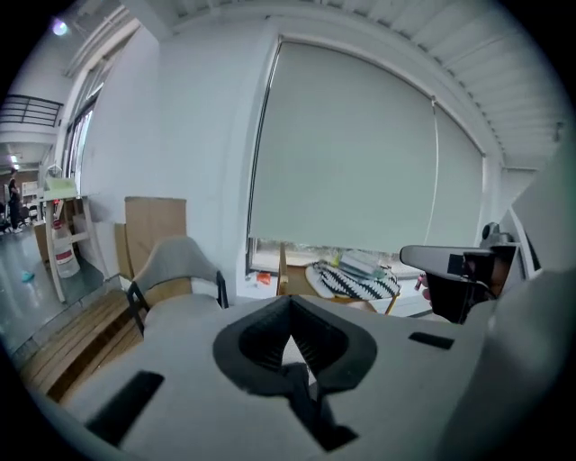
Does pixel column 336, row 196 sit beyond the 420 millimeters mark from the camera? Yes.
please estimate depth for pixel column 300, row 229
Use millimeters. 1003 millimeters.
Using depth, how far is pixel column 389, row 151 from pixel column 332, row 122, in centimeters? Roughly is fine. 53 centimeters.
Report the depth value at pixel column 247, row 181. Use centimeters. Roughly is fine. 83 centimeters.
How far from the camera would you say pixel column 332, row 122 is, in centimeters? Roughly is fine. 83 centimeters.
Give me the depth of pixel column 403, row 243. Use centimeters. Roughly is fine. 106 centimeters.
